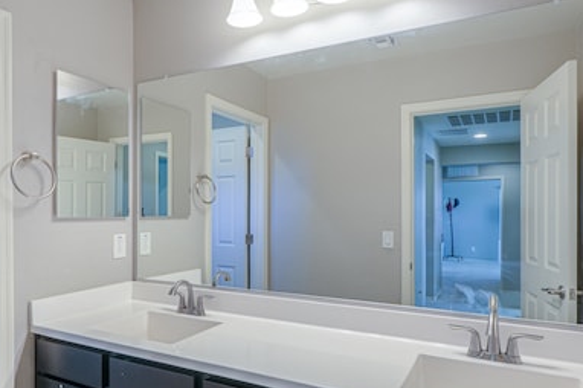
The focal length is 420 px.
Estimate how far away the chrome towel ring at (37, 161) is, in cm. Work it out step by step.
Opposite edges: (33, 151), (33, 200)
Real size ≈ 20.6 cm
Apparent size = 200 - 151 = 49 px
Distance = focal length × real size / apparent size = 420 × 20.6 / 49 = 176.6 cm
